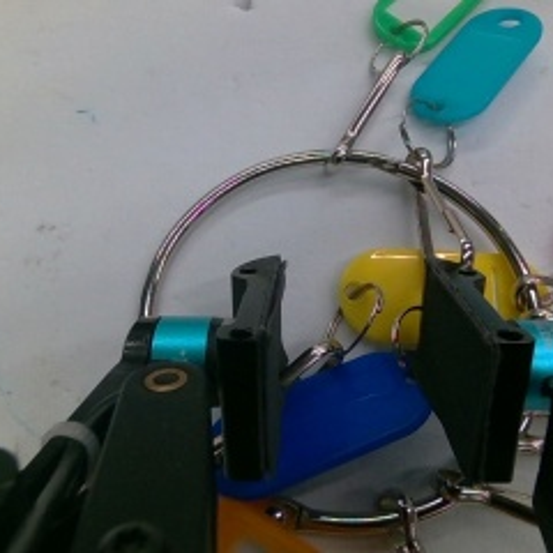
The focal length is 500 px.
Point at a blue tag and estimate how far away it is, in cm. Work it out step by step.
Location: (355, 408)
Endpoints: (296, 385), (332, 467)
Span in the image = sqrt((332 - 296)^2 + (467 - 385)^2) = 90 px
True span: about 1.5 cm
Depth = focal length * true span / span in the image = 500 * 1.5 / 90 = 8.3 cm
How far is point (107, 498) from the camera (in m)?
0.05
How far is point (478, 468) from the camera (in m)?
0.07
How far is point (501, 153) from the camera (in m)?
0.13
